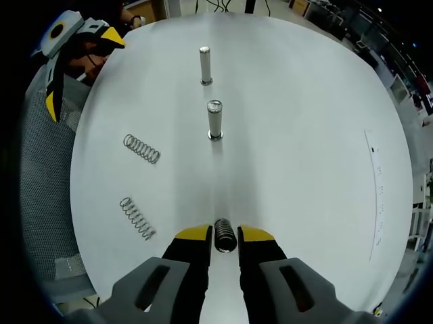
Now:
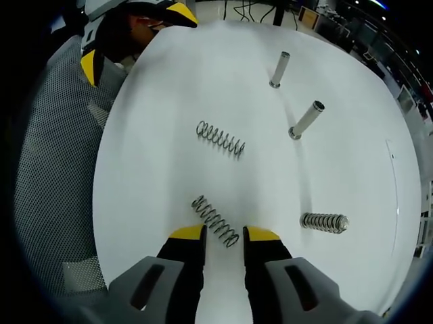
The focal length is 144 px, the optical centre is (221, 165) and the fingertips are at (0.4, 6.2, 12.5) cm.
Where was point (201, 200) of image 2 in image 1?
[129, 201]
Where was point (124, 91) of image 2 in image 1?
[87, 106]
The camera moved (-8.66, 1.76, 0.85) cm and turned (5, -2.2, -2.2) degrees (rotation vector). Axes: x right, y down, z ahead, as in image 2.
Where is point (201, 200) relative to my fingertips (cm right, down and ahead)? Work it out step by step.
Match in image 1: (129, 201)
Lens distortion: too large to triangulate
Depth ≈ 13.2 cm
Right of the camera ≈ -1.9 cm
Down from the camera ≈ 3.4 cm
Offset = (right, down, depth) − fingertips = (-1.9, 3.4, 13.2) − (0.4, 6.2, 12.5) = (-2.3, -2.8, 0.7) cm
Between the fingers? no
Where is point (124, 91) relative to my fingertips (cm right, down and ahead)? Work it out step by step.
Match in image 1: (87, 106)
Lens distortion: too large to triangulate
Depth ≈ 18.0 cm
Right of the camera ≈ -16.6 cm
Down from the camera ≈ -12.7 cm
Offset = (right, down, depth) − fingertips = (-16.6, -12.7, 18.0) − (0.4, 6.2, 12.5) = (-17.0, -18.9, 5.5) cm
Between the fingers? no
